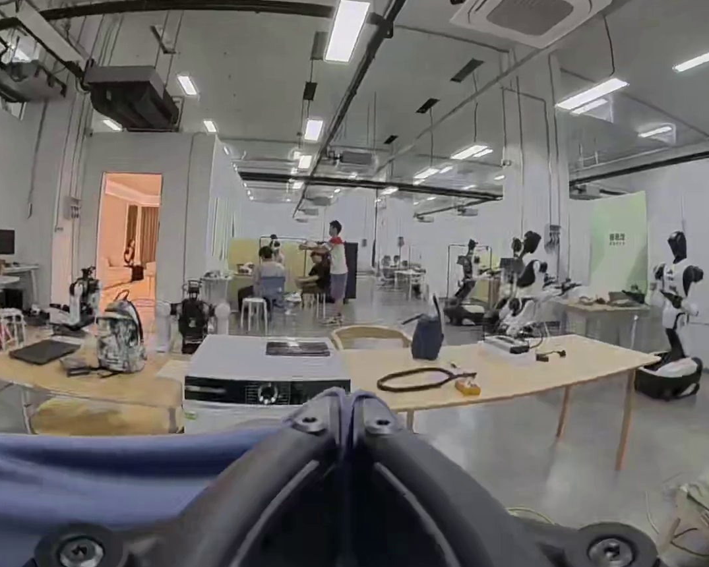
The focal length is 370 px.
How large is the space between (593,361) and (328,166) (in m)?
7.665

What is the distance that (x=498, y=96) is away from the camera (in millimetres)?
6353

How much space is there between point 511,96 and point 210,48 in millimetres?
5917

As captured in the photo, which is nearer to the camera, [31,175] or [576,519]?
[576,519]

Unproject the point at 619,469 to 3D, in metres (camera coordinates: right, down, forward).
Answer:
(1.641, 1.214, 1.800)

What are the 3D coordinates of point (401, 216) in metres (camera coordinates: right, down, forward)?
(1.062, -1.496, 8.311)

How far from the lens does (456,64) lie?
654.0 centimetres

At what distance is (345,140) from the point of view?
29.493 ft

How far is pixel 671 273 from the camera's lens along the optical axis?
105.85 inches

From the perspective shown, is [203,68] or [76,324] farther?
[203,68]

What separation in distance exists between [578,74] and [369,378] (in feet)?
25.745

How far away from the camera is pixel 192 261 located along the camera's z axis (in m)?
5.686

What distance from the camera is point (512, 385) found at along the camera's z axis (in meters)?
1.496

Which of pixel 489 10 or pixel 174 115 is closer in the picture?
pixel 489 10

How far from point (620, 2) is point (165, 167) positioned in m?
6.785

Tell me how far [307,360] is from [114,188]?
19.494 feet

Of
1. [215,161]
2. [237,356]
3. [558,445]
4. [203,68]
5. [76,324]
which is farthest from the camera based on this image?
[203,68]

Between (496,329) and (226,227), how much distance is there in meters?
5.424

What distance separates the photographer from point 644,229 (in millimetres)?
3579

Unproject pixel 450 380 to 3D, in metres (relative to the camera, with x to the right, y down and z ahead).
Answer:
(0.406, 0.420, 1.546)

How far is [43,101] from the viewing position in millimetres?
4080

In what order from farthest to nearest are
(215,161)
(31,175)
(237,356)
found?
1. (215,161)
2. (31,175)
3. (237,356)

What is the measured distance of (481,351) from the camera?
79.03 inches
